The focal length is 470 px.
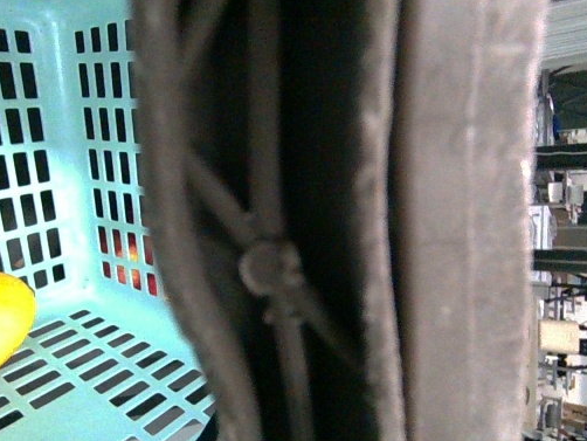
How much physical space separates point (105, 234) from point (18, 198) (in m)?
0.060

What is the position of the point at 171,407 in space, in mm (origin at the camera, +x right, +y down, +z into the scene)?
(-67, 102, 248)

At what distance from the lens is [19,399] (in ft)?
0.806

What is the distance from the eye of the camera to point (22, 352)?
28.0cm

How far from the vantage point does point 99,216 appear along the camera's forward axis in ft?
1.073

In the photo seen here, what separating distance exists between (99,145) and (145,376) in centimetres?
15.2

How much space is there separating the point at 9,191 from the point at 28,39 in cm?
9.5

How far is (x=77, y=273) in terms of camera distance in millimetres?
336

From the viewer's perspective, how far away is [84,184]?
322 mm

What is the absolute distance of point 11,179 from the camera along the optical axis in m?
0.291

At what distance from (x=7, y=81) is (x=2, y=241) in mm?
100

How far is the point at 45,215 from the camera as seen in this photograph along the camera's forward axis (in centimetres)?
31.3

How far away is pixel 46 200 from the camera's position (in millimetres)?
312

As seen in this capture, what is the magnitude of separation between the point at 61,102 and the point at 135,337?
0.535ft

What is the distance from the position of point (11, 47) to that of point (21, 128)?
48 mm

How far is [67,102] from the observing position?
30.3 cm

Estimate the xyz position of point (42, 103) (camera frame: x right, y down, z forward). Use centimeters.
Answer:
(-16.2, -7.6, 29.8)

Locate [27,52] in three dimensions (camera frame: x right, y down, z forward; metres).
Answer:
(-0.165, -0.104, 0.285)
